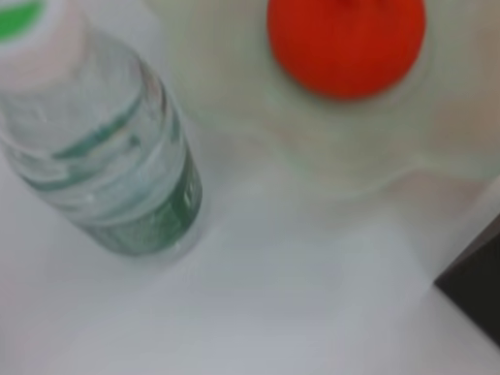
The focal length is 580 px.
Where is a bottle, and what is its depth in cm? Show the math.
Location: (90, 132)
Opposite edges: (3, 149), (157, 77)
Size in the image = sqrt((157 - 3)**2 + (149 - 77)**2) = 170 px
Physical size ~ 5.4 cm
Depth = focal length * physical size / size in the image = 580 * 5.4 / 170 = 18.4 cm
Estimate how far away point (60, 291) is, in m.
0.297
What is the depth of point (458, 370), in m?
0.282
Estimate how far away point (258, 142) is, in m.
0.323
